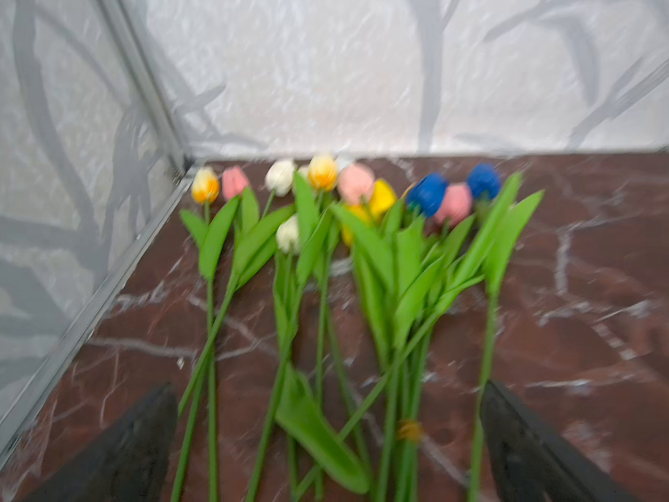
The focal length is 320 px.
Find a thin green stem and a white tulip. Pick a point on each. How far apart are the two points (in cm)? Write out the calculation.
Thin green stem: at (494, 296), depth ≈ 24.9 cm
White tulip: at (280, 174), depth ≈ 38.6 cm
Gap across the image ≈ 21.6 cm
Depth gap = 38.6 − 24.9 = 13.7 cm
Straight-line distance = √(gap across the image² + depth gap²) = √(21.6² + 13.7²) = 25.6 cm
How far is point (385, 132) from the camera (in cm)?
47.6
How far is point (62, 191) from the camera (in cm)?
34.9
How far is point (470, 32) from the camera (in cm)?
38.5
